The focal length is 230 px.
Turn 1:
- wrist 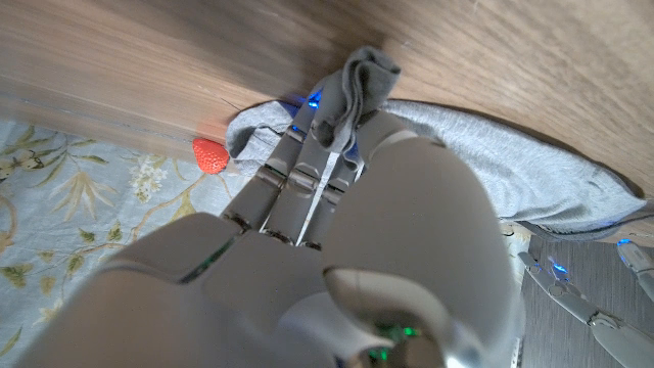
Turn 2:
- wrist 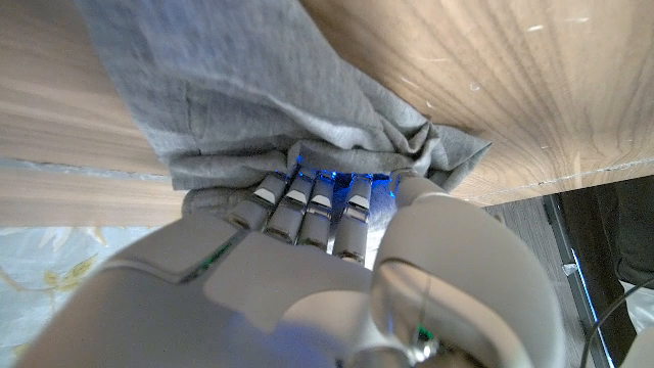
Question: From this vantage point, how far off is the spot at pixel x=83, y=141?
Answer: 139 millimeters.

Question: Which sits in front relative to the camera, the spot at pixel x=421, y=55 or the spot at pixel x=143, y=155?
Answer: The spot at pixel x=421, y=55.

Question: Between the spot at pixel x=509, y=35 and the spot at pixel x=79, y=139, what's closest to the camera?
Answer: The spot at pixel x=509, y=35.

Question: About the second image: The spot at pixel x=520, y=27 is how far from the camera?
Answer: 100 millimeters.

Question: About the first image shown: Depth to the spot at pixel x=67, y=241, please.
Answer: 482 millimeters.

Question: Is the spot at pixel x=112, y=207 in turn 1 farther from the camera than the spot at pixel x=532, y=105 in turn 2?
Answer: Yes.

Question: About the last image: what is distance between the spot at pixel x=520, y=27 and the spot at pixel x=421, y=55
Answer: 41 millimeters.

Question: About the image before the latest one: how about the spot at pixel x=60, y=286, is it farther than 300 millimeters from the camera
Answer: Yes.

